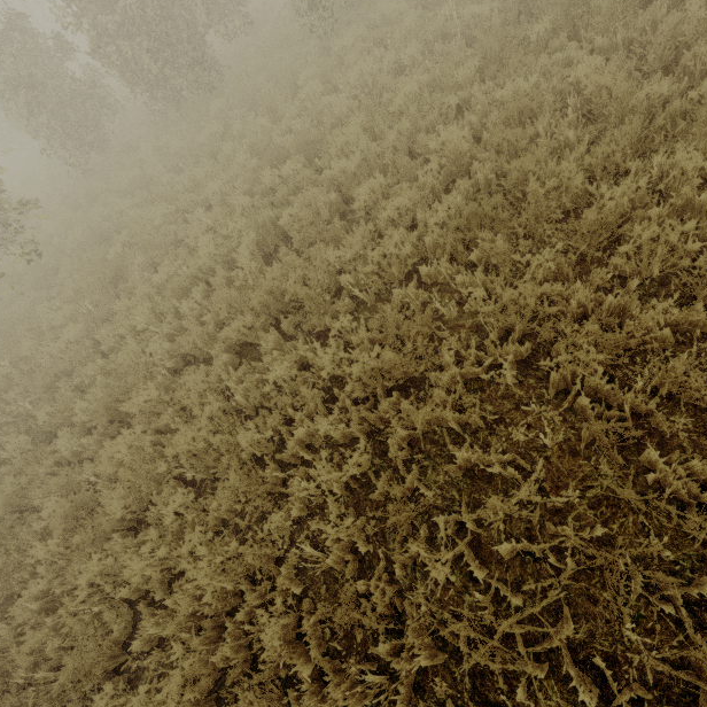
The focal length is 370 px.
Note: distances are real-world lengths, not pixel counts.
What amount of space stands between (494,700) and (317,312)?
4212 millimetres

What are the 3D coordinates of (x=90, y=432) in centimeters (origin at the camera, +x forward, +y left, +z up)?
(656, 471, -141)

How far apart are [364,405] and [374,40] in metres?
9.13

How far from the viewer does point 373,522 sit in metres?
3.72

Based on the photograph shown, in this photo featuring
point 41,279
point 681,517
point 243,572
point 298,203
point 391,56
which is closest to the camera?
point 681,517

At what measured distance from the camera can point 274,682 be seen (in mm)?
3294

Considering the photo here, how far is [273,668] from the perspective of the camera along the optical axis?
3.29m

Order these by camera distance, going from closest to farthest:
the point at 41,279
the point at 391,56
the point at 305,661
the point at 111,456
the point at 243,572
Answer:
1. the point at 305,661
2. the point at 243,572
3. the point at 111,456
4. the point at 391,56
5. the point at 41,279

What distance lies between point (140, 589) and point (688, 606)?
5.40 meters

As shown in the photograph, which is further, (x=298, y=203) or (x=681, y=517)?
(x=298, y=203)

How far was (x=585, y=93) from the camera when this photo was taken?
4446 millimetres

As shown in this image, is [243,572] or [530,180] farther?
[530,180]

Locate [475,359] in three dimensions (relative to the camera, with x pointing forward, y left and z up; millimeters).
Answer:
(4083, -1357, -71)

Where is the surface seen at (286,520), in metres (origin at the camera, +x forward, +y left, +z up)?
(3.95, 0.72, -1.79)

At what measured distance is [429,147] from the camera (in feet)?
19.0

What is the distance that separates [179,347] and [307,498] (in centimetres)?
378

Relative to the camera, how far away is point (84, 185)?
12.0 m

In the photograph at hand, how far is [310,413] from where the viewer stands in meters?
4.60

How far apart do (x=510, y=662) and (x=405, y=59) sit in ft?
29.9

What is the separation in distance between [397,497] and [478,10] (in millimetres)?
8301

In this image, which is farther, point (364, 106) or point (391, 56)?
point (391, 56)

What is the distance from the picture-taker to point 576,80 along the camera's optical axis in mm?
5198

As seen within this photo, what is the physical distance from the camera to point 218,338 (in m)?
5.87
